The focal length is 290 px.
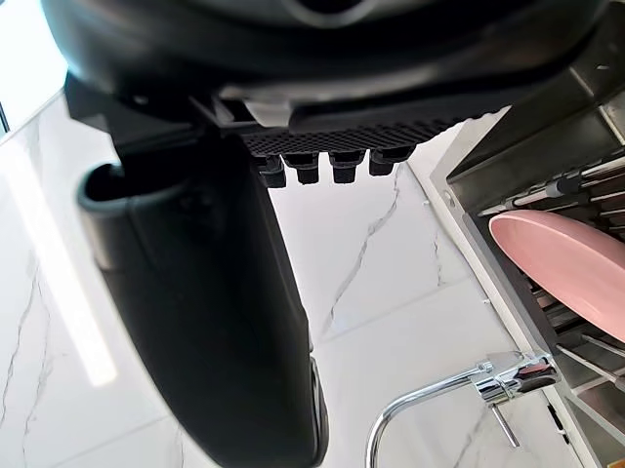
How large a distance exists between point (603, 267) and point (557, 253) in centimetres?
3.8

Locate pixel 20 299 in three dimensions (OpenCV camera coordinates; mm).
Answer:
(-775, 162, 753)

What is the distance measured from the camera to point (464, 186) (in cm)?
37.2

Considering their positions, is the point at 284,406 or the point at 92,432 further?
the point at 92,432

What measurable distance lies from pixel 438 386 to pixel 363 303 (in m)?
0.193

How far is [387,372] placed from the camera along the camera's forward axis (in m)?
0.543

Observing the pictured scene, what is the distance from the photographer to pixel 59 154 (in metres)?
0.752

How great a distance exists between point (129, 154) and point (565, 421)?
2.079ft

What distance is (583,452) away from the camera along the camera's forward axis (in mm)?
418

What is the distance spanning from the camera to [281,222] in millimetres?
599

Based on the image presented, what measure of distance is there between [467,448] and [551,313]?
0.326 m

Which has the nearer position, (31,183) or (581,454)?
(581,454)

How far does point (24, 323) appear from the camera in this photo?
744 mm

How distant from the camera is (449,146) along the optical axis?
32.8cm

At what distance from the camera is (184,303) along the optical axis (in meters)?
0.052

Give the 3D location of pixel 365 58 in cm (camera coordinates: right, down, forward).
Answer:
(0.8, -2.9, 4.7)

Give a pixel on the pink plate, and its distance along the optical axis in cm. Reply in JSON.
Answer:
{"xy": [565, 263], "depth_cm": 29.8}

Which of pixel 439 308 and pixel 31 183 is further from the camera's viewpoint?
pixel 31 183
